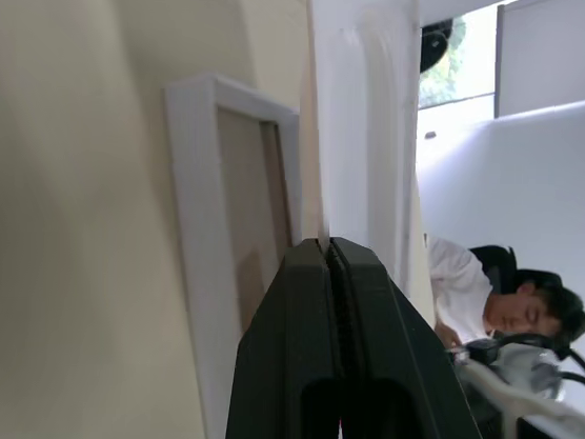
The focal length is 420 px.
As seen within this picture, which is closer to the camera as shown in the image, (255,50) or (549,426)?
(549,426)

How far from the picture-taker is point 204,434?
0.156 meters

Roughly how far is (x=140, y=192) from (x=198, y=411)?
0.084 m

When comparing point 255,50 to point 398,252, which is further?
point 255,50

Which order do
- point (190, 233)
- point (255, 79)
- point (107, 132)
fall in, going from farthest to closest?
1. point (255, 79)
2. point (190, 233)
3. point (107, 132)

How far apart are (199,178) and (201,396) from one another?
0.276 ft

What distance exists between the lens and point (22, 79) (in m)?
0.107

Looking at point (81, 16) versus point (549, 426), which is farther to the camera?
point (549, 426)

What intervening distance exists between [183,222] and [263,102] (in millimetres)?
82

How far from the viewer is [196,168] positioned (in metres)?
0.164

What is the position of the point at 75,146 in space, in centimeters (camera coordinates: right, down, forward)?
(-6.3, -2.1, 11.9)

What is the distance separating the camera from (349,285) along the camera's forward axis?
0.237ft

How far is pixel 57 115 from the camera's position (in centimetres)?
11.5

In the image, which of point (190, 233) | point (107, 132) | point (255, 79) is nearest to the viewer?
point (107, 132)

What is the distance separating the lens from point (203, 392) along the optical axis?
15.7 centimetres

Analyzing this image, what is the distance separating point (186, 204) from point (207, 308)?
4.2 cm

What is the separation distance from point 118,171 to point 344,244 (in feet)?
0.271

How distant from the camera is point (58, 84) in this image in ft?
0.381

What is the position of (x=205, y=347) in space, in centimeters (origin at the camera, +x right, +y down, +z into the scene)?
(-3.4, 5.0, 16.1)

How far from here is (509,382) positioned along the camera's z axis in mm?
245

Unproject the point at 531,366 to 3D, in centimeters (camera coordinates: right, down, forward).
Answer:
(14.8, 9.2, 25.8)

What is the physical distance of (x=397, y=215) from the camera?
169 millimetres

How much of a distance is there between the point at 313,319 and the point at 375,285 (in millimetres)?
13
